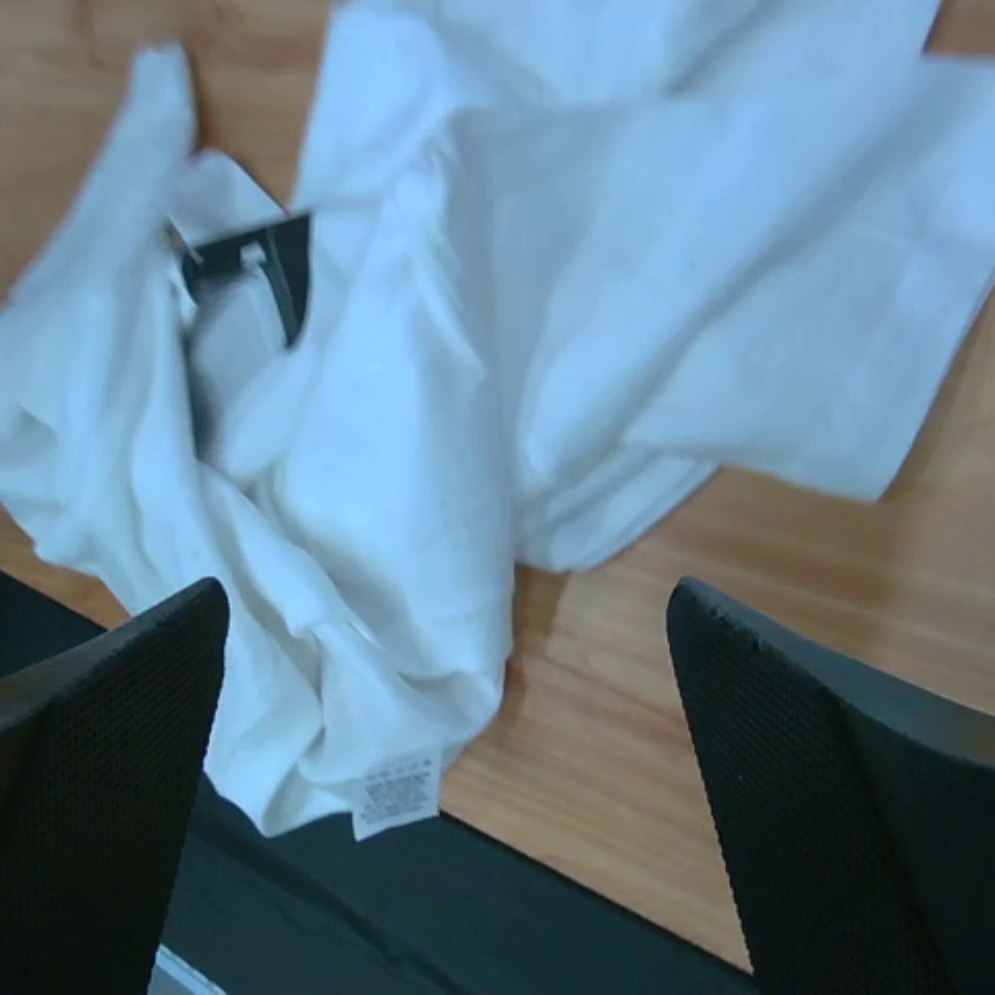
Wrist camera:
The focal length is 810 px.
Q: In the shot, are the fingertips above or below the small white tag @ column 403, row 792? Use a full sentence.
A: The fingertips appear above the small white tag @ column 403, row 792 in the shot.
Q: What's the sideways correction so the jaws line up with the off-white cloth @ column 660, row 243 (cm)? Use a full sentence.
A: Measured sideways from the fingers, the position of the off-white cloth @ column 660, row 243 is 6cm right.
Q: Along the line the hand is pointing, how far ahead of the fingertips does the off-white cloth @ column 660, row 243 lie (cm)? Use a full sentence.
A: Moving straight along its axis, the tool tip reaches the level of the off-white cloth @ column 660, row 243 after 12cm.
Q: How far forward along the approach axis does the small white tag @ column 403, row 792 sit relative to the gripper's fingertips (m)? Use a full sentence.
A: The forward distance from the fingertips along the tool axis to the small white tag @ column 403, row 792 is 0.01m.
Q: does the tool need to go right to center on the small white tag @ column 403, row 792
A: No.
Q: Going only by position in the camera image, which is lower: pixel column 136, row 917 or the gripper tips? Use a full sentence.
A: Pixel column 136, row 917 is lower in the camera image.
